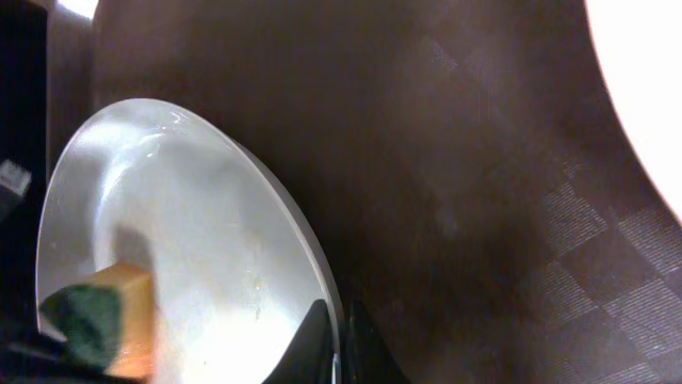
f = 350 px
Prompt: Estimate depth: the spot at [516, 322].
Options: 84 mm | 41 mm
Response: 84 mm

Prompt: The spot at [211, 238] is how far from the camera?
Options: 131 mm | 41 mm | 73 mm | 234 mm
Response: 131 mm

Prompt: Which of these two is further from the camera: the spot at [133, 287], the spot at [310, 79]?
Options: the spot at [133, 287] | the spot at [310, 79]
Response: the spot at [133, 287]

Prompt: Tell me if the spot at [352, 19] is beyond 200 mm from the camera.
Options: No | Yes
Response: No

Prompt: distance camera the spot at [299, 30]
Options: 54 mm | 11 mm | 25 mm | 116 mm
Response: 116 mm

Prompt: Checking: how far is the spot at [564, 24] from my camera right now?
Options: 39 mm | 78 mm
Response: 78 mm

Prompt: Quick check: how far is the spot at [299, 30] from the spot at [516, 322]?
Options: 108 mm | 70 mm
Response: 108 mm

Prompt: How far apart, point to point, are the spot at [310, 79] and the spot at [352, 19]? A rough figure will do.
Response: 22 mm

